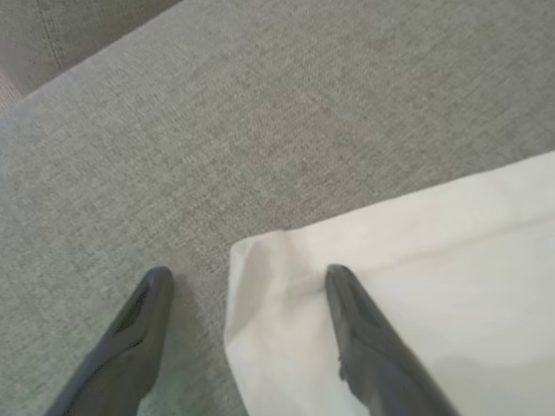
[request] Point [524, 9] and point [234, 212]: distance?
A. 27 cm B. 12 cm
[reply] B
[request] Does point [151, 217] sit beyond the 20 cm mark from the camera?
A. No B. Yes
[reply] A
[request] Which is the far one, point [159, 258] or point [524, 9]?
A. point [159, 258] B. point [524, 9]
[reply] B
[request] Looking at this photo, what's the depth of point [176, 186]?
A. 24 cm B. 6 cm C. 12 cm
[reply] C
[request] What's the camera depth reading for point [190, 96]?
A. 3 cm B. 6 cm C. 1 cm D. 13 cm
[reply] D
[request] which is deeper point [397, 18] or point [234, 212]
A. point [234, 212] B. point [397, 18]
[reply] B
